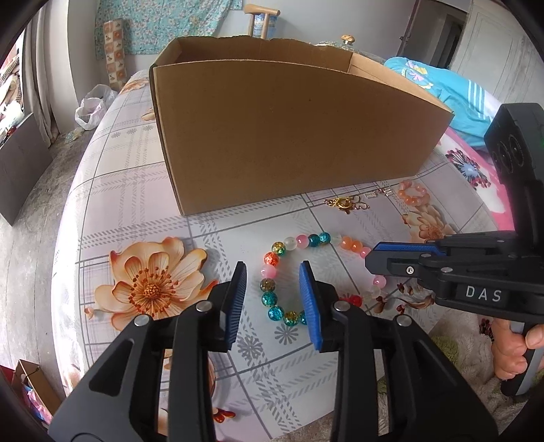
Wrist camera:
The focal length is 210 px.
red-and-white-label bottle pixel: not found
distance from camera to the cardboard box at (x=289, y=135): 5 inches
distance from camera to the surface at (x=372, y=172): 8 inches
